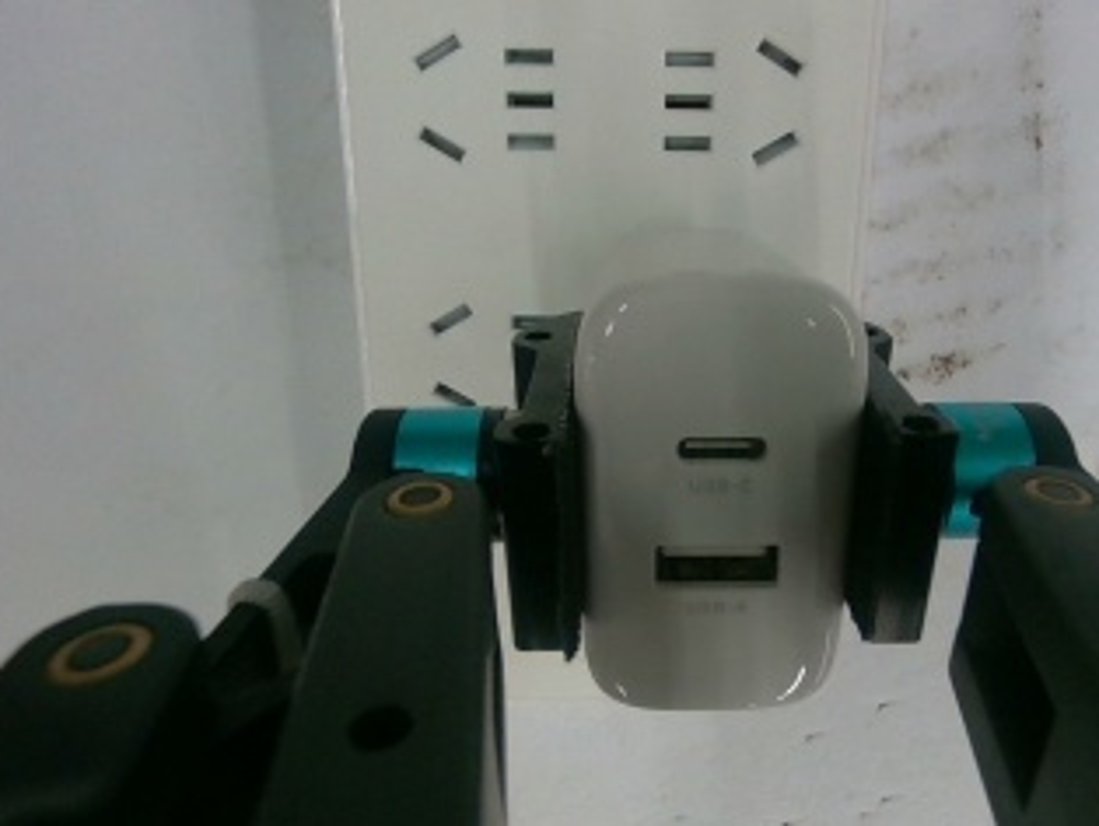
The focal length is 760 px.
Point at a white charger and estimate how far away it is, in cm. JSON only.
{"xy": [719, 341], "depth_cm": 6.5}
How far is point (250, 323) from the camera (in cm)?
15.9
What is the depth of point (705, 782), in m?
0.193
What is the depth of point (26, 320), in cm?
15.8
